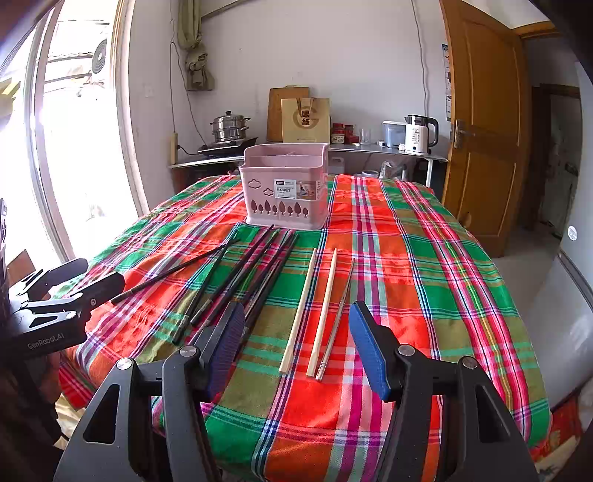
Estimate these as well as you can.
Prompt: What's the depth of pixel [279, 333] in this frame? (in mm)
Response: 216 mm

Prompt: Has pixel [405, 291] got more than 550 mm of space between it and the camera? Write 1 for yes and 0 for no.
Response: 0

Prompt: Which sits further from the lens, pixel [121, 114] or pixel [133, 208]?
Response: Pixel [133, 208]

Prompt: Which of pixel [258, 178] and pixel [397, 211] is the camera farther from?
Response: Pixel [397, 211]

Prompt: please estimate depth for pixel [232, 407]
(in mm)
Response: 147 mm

